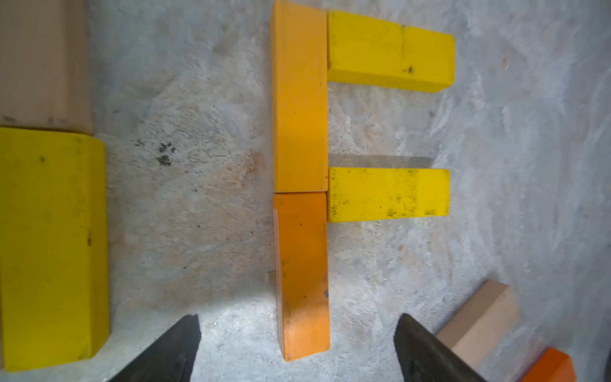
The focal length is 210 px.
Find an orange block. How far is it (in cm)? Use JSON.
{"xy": [300, 210], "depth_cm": 11.3}
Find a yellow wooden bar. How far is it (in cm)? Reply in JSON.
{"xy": [370, 194], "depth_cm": 12.4}
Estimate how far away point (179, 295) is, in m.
0.11
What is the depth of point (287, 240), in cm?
11.2
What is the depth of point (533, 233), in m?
0.18
